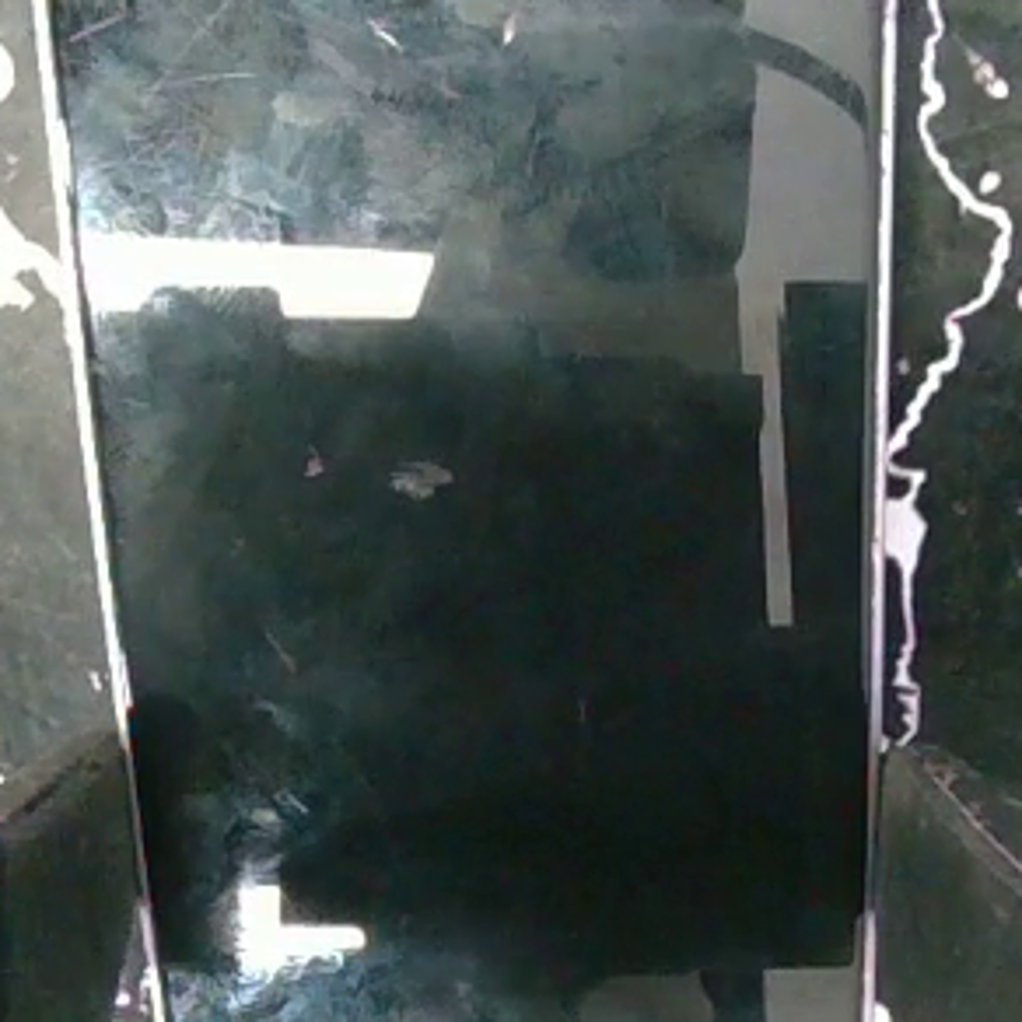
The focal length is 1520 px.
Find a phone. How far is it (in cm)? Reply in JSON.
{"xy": [477, 78], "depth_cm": 12.8}
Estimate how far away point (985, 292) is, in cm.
14.2
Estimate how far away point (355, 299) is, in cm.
13.3
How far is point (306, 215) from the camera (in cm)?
13.1
